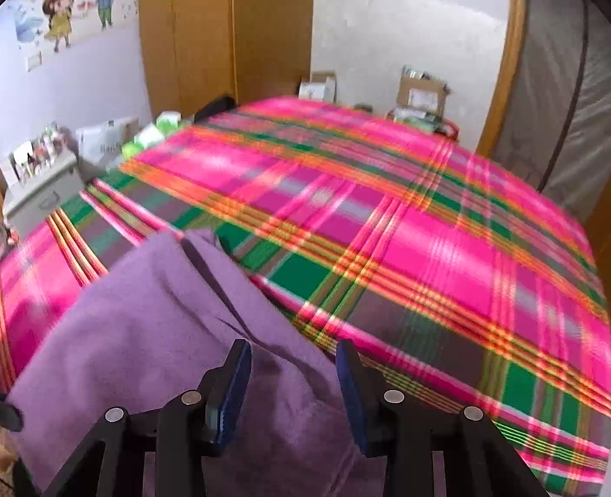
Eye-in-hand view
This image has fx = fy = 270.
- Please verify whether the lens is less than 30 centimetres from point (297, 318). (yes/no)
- Yes.
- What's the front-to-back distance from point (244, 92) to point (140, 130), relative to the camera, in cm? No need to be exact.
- About 28 centimetres.
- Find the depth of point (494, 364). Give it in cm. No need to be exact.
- About 15 centimetres.
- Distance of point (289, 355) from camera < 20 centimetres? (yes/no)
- Yes.
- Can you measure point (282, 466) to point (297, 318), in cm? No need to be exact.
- About 10 centimetres.
